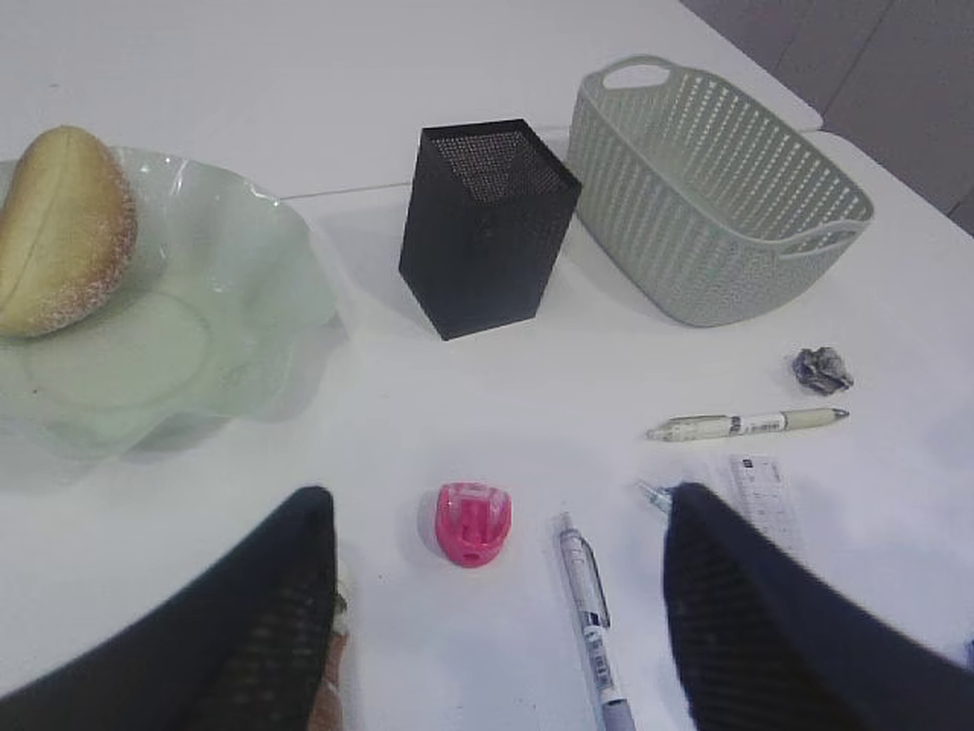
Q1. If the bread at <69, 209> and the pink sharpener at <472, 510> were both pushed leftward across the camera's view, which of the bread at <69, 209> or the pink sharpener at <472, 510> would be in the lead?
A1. the bread

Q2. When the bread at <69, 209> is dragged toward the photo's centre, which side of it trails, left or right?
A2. left

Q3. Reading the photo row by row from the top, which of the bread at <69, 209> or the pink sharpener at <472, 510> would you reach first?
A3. the bread

